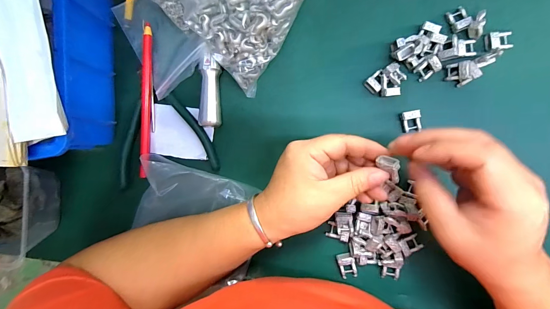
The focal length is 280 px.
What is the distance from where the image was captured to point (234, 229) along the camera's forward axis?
9.60 inches

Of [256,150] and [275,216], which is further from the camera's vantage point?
[256,150]

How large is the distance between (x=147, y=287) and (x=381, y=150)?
0.23m

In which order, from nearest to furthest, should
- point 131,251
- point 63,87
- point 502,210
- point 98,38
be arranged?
point 502,210
point 63,87
point 131,251
point 98,38

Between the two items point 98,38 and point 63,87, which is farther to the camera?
point 98,38

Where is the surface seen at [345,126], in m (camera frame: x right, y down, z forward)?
(0.076, -0.031, 0.309)

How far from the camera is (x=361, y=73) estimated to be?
30.0 centimetres

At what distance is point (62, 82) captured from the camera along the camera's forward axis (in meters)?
0.23

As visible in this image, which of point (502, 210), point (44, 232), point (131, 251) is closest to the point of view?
point (502, 210)

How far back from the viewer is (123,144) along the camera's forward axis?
315mm

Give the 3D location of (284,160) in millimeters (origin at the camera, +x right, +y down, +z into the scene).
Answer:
(8, 5, 238)

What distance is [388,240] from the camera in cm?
27.9

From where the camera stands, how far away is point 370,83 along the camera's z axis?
288 mm

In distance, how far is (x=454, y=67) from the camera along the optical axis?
282 mm

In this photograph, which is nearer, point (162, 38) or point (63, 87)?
point (63, 87)

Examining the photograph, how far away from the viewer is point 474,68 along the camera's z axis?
27.6 centimetres

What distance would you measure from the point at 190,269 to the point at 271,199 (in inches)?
3.83

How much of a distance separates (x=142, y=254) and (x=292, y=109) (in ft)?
0.68

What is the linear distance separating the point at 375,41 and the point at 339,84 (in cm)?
5.7

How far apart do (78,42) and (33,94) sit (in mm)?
73

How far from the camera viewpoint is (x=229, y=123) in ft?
1.02

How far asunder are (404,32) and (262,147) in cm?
18.8

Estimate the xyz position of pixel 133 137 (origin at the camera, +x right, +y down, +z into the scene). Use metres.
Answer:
(-0.162, -0.020, 0.316)
